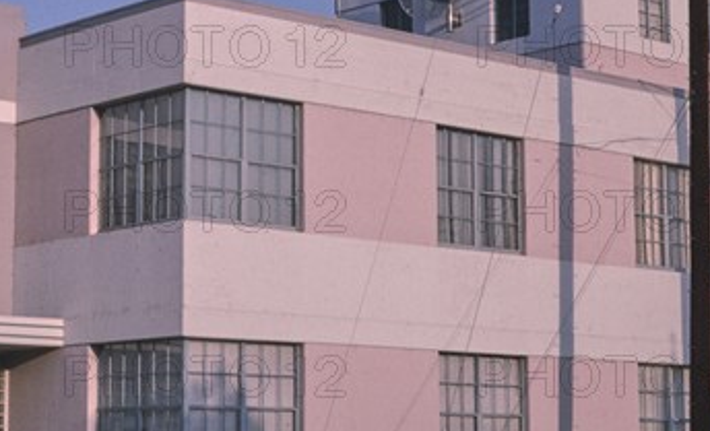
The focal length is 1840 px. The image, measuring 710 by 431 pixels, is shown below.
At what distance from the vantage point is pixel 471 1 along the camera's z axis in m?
37.7

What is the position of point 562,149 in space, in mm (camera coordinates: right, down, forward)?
(3655, -1164, 32725)

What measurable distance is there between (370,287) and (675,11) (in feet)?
39.1

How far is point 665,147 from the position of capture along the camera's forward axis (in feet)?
114

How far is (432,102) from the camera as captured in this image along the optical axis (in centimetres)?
3063

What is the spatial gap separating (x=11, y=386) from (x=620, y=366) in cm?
1094

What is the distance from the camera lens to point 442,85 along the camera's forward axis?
101 feet

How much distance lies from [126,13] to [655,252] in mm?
11674

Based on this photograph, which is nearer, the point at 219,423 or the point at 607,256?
the point at 219,423

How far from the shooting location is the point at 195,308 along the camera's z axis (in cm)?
2691

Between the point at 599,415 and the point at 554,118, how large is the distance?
5.32 metres

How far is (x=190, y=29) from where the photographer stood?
27.3m

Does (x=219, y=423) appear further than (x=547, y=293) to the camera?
No

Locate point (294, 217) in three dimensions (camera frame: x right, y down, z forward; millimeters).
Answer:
(-945, 32, 28598)

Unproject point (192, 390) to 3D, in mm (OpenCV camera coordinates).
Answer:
(-2389, 2589, 27083)

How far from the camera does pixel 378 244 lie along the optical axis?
96.7ft

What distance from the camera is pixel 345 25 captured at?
29.3 metres

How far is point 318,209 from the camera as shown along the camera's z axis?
94.2ft

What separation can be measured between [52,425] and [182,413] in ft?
10.4

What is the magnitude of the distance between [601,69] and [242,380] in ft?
38.1
